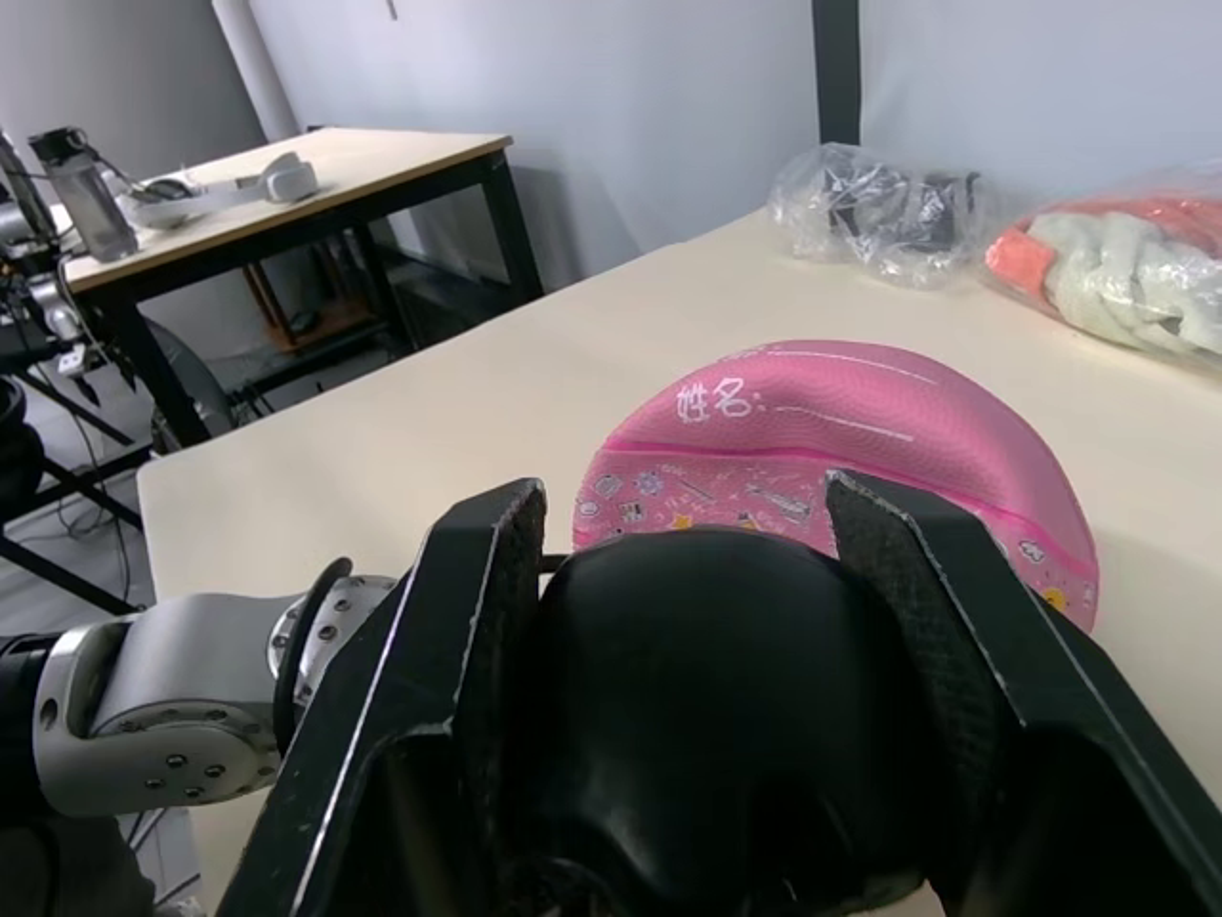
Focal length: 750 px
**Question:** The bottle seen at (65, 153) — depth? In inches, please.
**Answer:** Somewhere near 42.5 inches.

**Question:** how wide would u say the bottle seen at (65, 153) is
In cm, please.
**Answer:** 6.7 centimetres wide.

